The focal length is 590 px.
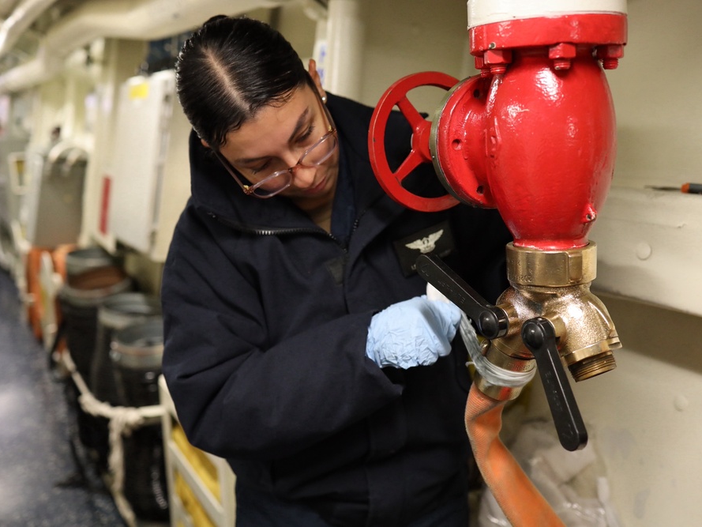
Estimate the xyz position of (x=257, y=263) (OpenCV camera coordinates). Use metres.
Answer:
(-0.16, 0.00, 1.00)

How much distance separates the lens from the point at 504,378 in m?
0.75

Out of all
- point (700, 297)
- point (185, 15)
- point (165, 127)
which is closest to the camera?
point (700, 297)

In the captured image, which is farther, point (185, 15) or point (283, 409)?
point (185, 15)

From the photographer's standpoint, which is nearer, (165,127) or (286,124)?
(286,124)

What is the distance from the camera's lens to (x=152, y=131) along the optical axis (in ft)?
7.51

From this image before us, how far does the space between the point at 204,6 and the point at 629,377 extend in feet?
4.78

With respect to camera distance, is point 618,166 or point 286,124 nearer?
point 286,124

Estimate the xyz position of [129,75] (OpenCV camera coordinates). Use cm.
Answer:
(-120, -102, 319)

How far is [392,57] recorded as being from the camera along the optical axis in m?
1.47

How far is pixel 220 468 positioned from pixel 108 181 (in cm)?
211

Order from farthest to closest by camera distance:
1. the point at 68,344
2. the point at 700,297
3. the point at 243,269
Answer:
the point at 68,344 > the point at 243,269 > the point at 700,297

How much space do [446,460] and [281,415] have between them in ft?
1.20

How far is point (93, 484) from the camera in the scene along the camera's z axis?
2.50 m

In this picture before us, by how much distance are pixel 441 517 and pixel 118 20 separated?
221 centimetres

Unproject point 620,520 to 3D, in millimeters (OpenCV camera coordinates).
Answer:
(517, 492, 1116)

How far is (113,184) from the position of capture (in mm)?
2777

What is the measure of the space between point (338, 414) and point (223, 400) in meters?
0.19

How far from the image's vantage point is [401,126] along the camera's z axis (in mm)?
1038

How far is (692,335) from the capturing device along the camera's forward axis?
0.97 meters

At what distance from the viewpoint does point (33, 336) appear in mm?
4056

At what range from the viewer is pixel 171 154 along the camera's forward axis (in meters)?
2.29

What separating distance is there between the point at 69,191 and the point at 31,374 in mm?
1182
